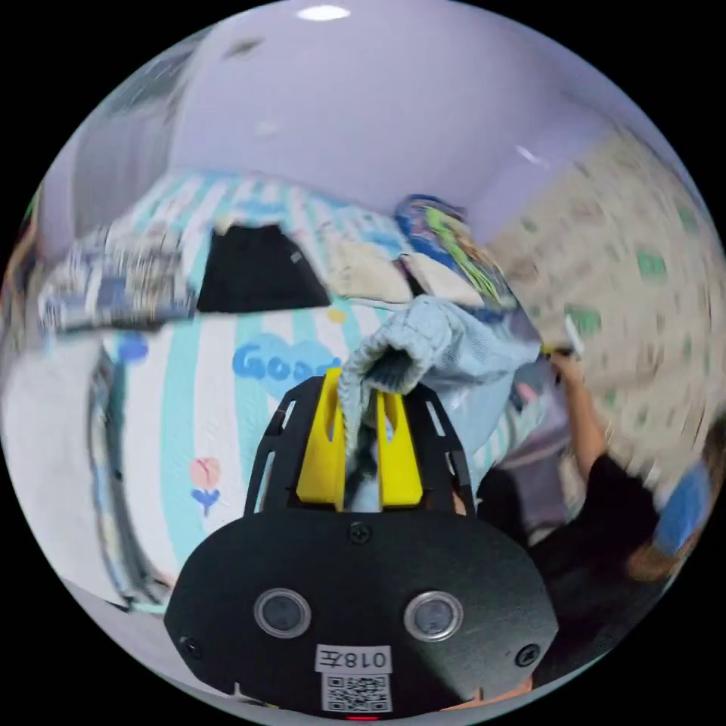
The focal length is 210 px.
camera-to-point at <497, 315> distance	1.47 meters
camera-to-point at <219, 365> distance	0.42 meters
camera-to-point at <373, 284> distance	0.81 meters
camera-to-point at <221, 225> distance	0.61 meters
